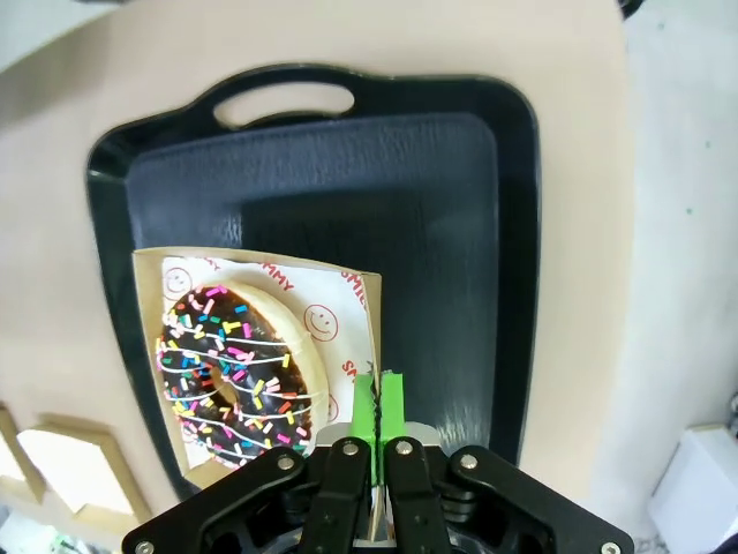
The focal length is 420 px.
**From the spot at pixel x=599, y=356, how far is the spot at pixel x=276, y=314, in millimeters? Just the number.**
240

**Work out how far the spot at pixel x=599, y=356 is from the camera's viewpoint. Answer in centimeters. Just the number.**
27.7

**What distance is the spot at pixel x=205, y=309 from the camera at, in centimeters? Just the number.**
16.1

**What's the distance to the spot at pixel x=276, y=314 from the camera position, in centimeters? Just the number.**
15.7

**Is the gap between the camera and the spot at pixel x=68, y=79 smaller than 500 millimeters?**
Yes

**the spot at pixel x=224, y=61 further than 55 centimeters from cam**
No

